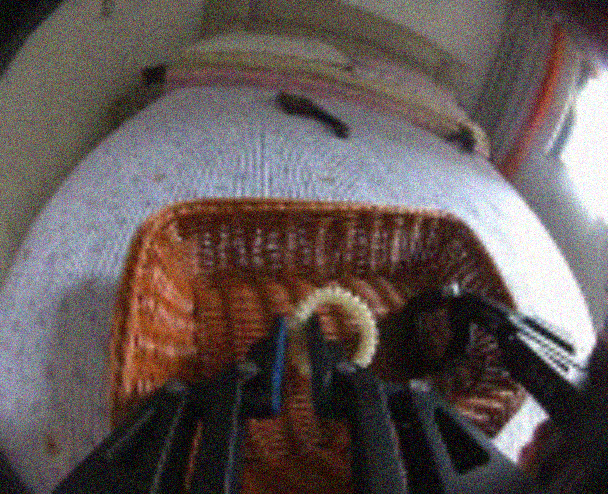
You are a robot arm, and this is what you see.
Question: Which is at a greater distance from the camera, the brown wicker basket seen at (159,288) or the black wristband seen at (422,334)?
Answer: The black wristband.

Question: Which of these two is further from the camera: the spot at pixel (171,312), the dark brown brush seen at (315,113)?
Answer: The dark brown brush seen at (315,113).

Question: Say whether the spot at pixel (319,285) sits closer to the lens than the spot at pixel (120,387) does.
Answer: No.

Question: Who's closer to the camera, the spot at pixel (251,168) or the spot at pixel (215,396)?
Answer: The spot at pixel (215,396).

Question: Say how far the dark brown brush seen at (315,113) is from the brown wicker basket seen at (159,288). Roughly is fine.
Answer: 57 centimetres.

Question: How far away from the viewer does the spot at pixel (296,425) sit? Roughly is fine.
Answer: 11 centimetres.

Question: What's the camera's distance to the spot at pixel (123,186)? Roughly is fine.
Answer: 23 centimetres.

